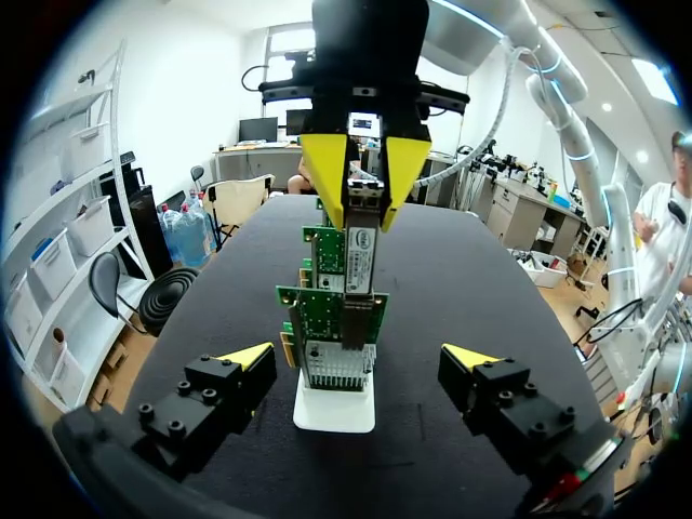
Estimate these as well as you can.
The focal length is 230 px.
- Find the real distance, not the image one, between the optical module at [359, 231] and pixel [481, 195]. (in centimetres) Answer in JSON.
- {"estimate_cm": 250.0}
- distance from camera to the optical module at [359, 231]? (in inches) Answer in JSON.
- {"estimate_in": 4.4}
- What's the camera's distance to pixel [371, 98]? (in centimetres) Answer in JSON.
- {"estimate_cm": 13.0}
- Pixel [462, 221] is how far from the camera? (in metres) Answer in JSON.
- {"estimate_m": 0.642}
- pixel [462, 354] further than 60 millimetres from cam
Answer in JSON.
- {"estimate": true}
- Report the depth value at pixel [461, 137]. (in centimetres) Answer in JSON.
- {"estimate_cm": 247.9}
